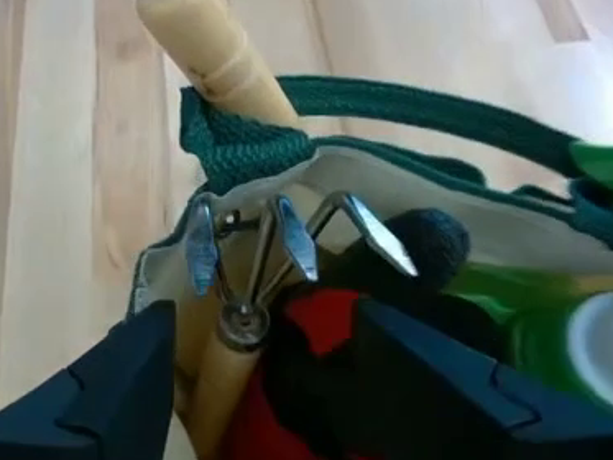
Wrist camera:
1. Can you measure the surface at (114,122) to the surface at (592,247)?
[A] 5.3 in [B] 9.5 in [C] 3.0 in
[B]
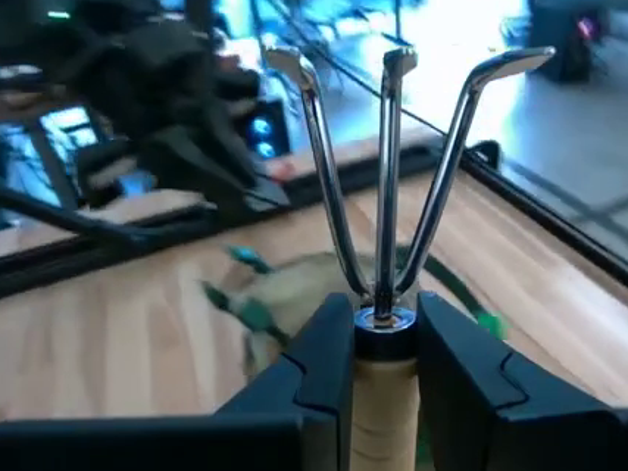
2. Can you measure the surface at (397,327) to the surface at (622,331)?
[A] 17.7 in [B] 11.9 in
[A]
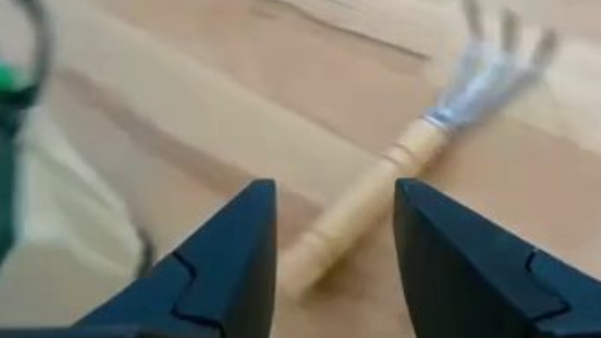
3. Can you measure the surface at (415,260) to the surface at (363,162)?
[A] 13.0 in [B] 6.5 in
[B]
